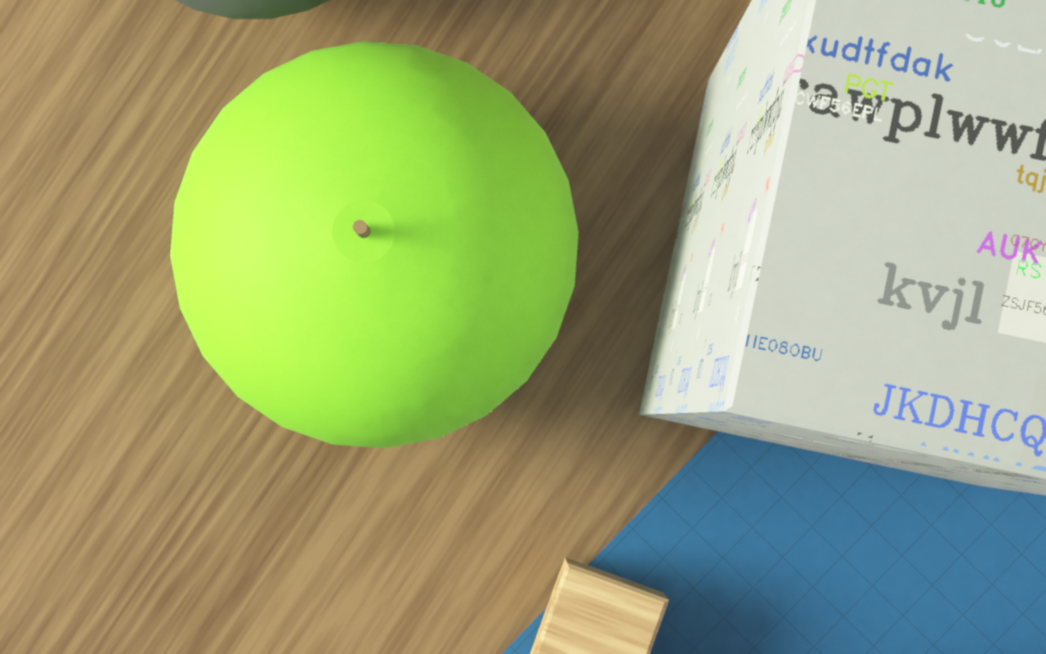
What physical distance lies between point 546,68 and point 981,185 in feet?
0.738

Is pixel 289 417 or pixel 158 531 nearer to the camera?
pixel 289 417

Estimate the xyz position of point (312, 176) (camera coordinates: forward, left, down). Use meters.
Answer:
(0.431, 0.038, -0.027)

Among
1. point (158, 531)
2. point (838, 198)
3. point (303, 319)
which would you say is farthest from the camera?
point (158, 531)

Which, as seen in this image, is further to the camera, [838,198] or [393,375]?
[393,375]

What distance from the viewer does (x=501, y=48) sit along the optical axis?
50.2cm

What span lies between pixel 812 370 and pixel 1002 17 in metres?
0.048

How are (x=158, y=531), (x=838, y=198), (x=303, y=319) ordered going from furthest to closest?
(x=158, y=531) > (x=303, y=319) > (x=838, y=198)

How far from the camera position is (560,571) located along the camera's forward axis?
1.601 feet

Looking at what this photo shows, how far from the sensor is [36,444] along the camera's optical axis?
49.9 centimetres

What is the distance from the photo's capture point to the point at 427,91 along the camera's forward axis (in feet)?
1.444

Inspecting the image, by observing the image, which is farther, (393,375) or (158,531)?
(158,531)

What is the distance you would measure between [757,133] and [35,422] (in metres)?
0.223

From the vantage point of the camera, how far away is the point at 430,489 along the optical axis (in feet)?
1.636

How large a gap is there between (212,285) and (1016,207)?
19.2cm

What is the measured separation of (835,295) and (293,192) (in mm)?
166

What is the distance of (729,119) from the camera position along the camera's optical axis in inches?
15.61

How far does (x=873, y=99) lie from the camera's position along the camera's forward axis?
286 millimetres

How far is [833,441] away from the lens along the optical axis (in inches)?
13.25

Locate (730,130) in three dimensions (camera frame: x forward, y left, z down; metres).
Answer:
(0.386, -0.033, -0.031)

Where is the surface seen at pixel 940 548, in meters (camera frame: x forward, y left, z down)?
(0.496, -0.086, 0.045)

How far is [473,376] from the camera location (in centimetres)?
44.2

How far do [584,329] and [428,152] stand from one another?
0.080 metres
